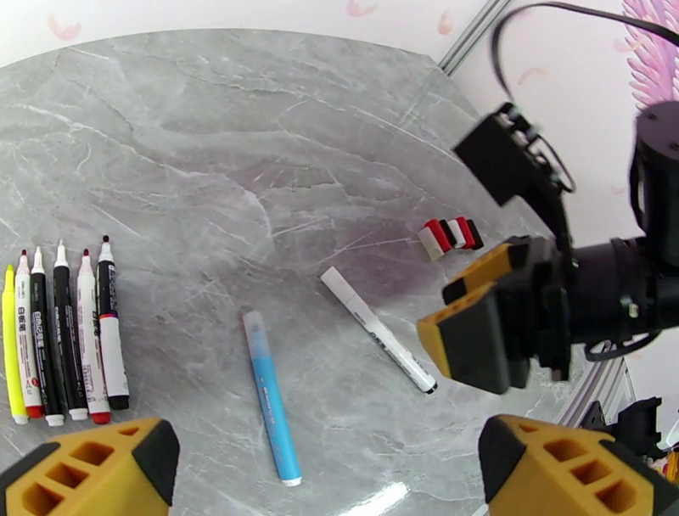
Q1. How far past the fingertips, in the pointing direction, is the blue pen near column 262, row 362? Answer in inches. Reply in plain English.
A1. Roughly 5.1 in.

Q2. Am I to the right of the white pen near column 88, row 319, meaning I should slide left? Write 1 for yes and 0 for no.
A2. 1

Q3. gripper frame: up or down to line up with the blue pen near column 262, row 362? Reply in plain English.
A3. To aim directly at the blue pen near column 262, row 362, the end effector must shift, in its own frame, down.

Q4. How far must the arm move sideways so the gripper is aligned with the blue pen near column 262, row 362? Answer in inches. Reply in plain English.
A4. Probably 2.0 in to the left.

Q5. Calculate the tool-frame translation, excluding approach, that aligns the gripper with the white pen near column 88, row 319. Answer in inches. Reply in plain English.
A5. It's 6.7 in to the left and 1.6 in down.

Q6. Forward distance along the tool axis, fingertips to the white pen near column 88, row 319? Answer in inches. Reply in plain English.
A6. 4.1 in in the pointing direction.

